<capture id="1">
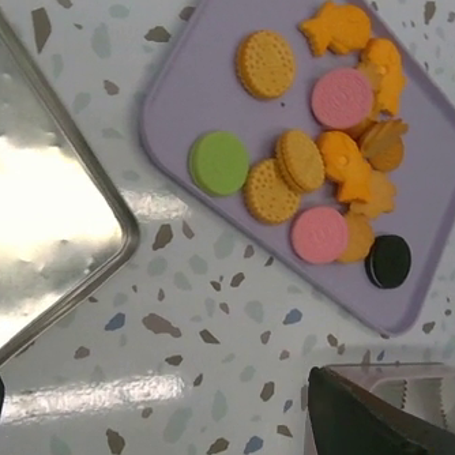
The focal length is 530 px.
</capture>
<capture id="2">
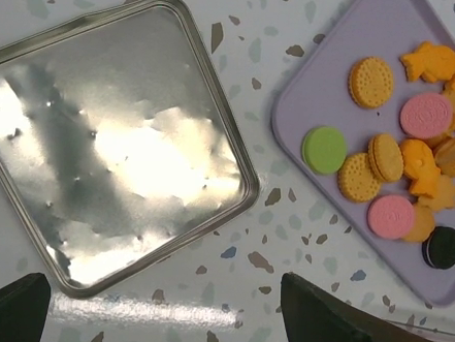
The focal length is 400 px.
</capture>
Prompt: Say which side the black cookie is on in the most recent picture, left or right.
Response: right

